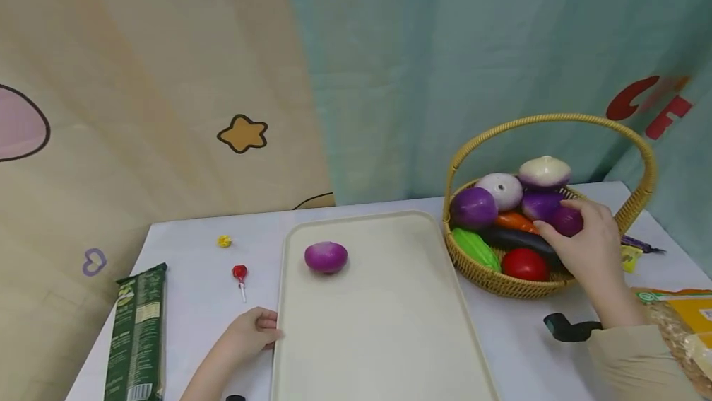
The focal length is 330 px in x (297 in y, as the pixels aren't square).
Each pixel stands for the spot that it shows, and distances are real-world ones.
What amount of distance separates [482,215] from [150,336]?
1.867 feet

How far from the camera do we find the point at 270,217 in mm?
717

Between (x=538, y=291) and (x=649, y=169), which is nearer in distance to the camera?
(x=649, y=169)

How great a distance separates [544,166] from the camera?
0.55 meters

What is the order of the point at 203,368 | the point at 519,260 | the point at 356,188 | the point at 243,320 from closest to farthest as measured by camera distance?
the point at 203,368, the point at 243,320, the point at 519,260, the point at 356,188

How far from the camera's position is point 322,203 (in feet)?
2.37

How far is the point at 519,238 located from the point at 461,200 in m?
0.12

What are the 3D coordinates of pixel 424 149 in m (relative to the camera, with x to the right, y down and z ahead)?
(0.126, -0.104, 0.617)

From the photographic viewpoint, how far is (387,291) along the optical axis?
0.54m

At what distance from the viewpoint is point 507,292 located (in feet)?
1.61

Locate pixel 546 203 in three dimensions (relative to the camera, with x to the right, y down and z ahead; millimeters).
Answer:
(318, 7, 556)

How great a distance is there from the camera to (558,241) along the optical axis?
426 mm

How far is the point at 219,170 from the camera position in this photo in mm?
627

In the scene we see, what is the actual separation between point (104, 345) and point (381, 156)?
586mm

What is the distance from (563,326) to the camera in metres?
0.42

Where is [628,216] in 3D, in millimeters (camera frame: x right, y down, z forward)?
(377, 25, 460)

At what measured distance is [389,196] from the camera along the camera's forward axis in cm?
71.3

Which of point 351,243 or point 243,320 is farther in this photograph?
point 351,243

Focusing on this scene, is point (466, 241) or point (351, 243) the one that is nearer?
point (466, 241)

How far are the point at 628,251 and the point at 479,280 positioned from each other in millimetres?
265

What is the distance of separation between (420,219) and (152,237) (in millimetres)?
568

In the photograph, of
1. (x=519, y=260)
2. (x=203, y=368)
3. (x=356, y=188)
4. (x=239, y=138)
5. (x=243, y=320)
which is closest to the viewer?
(x=203, y=368)

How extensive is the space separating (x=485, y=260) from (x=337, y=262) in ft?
0.79
